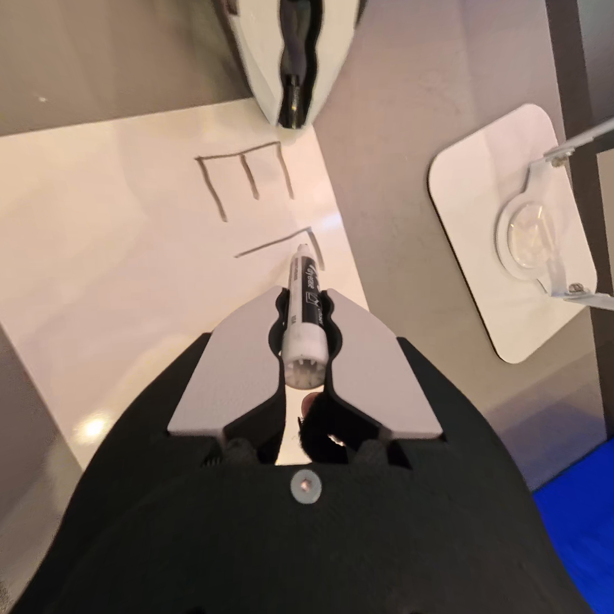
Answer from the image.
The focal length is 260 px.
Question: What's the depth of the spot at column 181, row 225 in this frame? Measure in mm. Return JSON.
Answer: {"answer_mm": 175}

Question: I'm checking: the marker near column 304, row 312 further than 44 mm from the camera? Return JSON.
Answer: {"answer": true}

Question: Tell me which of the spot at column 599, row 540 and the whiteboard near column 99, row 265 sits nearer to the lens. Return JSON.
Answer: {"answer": "whiteboard near column 99, row 265"}

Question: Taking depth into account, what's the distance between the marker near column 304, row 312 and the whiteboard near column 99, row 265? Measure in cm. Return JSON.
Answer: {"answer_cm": 14.5}

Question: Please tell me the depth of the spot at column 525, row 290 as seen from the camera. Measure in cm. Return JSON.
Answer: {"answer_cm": 27.0}

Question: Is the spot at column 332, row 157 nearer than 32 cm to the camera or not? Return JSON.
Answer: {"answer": true}

